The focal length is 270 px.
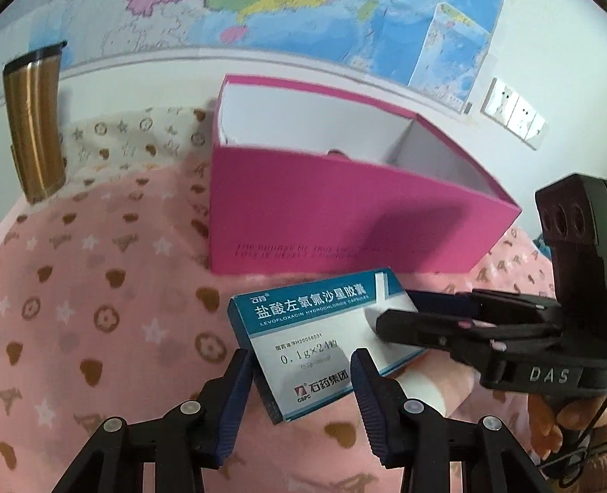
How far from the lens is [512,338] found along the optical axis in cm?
9.3

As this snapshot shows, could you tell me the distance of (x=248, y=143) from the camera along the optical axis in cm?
36.9

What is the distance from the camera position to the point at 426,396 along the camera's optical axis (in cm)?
13.0

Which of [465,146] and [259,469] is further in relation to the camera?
[465,146]

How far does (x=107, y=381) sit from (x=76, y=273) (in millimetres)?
102

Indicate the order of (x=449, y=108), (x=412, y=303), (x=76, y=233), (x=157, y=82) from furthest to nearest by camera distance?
1. (x=449, y=108)
2. (x=157, y=82)
3. (x=76, y=233)
4. (x=412, y=303)

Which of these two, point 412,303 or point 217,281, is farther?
point 217,281

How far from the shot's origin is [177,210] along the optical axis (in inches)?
9.72

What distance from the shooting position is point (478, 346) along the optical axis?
9.6 centimetres

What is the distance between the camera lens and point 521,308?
13.6 centimetres

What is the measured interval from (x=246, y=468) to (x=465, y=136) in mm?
597

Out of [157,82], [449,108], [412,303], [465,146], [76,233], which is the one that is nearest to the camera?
[412,303]

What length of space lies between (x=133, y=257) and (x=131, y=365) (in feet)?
0.31

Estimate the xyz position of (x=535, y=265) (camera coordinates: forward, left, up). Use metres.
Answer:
(0.363, -0.423, -0.016)

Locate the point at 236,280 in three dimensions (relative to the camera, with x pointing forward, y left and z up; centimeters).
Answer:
(20.2, 5.1, -2.6)

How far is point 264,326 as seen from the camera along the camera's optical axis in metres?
0.12

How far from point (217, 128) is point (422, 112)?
39.7 centimetres

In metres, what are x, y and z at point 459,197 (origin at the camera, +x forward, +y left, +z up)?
(0.190, -0.123, 0.042)

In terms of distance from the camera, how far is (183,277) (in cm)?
19.1

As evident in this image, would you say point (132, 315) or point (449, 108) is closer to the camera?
point (132, 315)

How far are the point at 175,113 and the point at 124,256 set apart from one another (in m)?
0.23

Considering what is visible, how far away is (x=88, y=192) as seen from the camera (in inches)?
9.59

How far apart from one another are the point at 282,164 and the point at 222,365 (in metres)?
0.12
